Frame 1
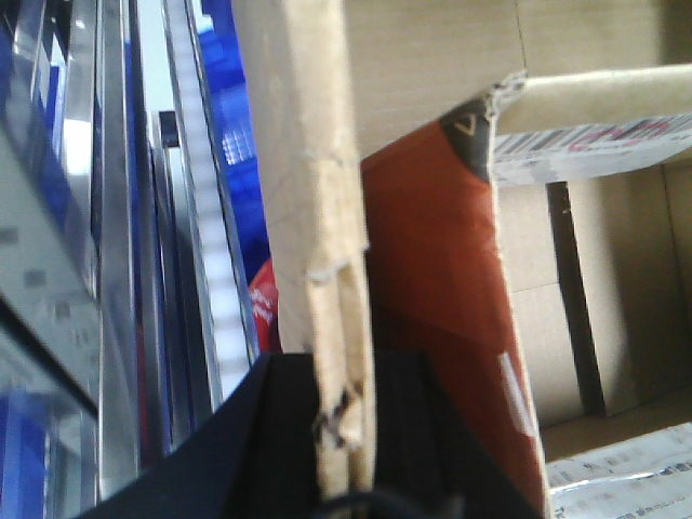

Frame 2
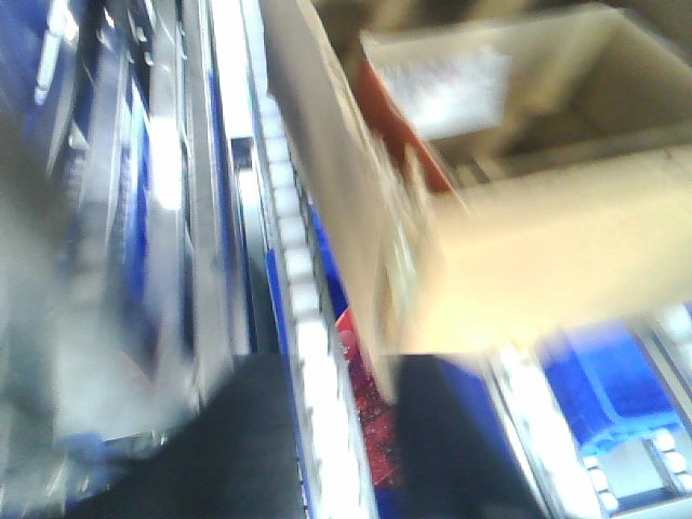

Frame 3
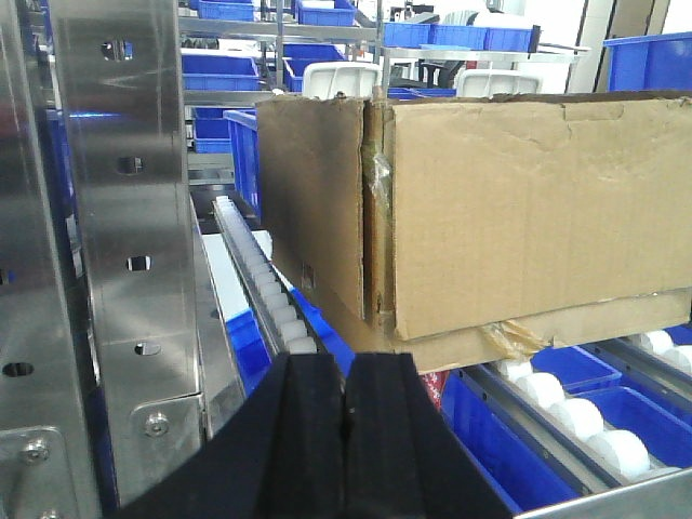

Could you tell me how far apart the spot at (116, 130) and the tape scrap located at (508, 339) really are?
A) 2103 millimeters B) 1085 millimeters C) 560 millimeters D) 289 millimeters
D
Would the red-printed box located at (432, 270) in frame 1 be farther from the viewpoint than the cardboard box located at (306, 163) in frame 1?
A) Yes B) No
A
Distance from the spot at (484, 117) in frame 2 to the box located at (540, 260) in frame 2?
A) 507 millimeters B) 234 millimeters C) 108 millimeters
B
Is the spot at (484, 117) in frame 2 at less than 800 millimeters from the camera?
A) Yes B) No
A
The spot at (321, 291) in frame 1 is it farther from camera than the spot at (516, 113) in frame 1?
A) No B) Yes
A
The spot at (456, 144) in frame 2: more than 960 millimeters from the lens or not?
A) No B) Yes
A
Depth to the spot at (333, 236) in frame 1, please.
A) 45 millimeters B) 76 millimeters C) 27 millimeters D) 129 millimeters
B
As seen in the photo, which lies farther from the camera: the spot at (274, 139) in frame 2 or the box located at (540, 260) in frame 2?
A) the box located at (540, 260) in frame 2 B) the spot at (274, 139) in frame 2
B
